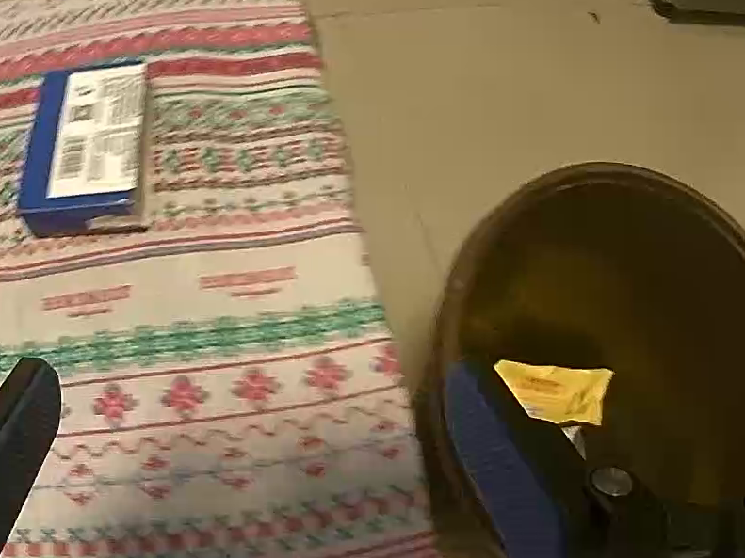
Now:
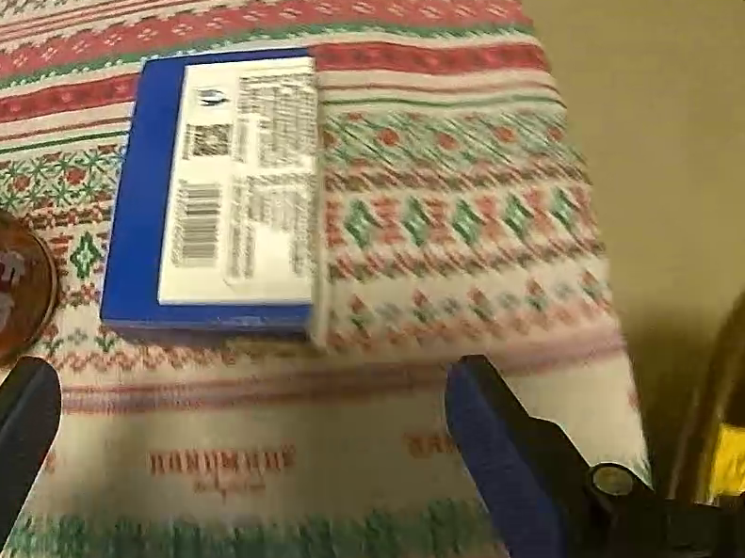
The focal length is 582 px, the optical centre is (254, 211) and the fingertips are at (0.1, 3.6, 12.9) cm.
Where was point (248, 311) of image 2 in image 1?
[97, 197]
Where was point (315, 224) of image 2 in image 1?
[142, 156]
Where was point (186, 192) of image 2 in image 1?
[66, 140]
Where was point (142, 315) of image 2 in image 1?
[38, 205]
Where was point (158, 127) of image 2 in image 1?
[51, 109]
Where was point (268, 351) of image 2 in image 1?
[115, 232]
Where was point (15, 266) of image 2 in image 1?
out of view
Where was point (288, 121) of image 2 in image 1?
[128, 99]
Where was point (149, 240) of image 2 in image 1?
[44, 168]
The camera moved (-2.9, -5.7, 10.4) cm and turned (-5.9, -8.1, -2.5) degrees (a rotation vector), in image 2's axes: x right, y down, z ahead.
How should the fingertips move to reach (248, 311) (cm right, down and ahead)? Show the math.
Same point in image 1: (97, 197)
Lens distortion: small
Corrected for the turn = (97, 197) rotated by (5.9, 8.1, 2.5) degrees = (184, 133)
Shift in y = 133 - 311 = -178 px
Pixels from centre = 133 - 211 = -78 px
Depth = (focal length × move down - pixels from centre × move ahead) / shift = (582 × (-5.7) - (-78) × 10.4) / (-178) = (-3317.4 - (-811.2)) / (-178) = -2506.2 / (-178) = 14.1 cm
Right of the camera = (x - centre x) × depth / focal length = (248 - 254) × 14.1 / 582 = -0.1 cm
Down from the camera = (y - centre y) × depth / focal length = (311 - 211) × 14.1 / 582 = 2.4 cm
Offset = (right, down, depth) - fingertips = (-0.1, 2.4, 14.1) - (0.1, 3.6, 12.9) = (-0.2, -1.2, 1.2) cm
Would closing now pinch that exact spot? maybe
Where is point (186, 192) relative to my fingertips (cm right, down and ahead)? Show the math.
Same point in image 1: (66, 140)
Lens distortion: small
Corrected for the turn = (66, 140) rotated by (5.9, 8.1, 2.5) degrees = (155, 75)
Shift in y = 75 - 192 = -117 px
Pixels from centre = 75 - 211 = -136 px
Depth = (focal length × move down - pixels from centre × move ahead) / shift = (582 × (-5.7) - (-136) × 10.4) / (-117) = (-3317.4 - (-1414.4)) / (-117) = -1903 / (-117) = 16.3 cm
Right of the camera = (x - centre x) × depth / focal length = (186 - 254) × 16.3 / 582 = -1.9 cm
Down from the camera = (y - centre y) × depth / focal length = (192 - 211) × 16.3 / 582 = -0.5 cm
Offset = (right, down, depth) - fingertips = (-1.9, -0.5, 16.3) - (0.1, 3.6, 12.9) = (-2.0, -4.1, 3.4) cm
Would closing now pinch that exact spot? no
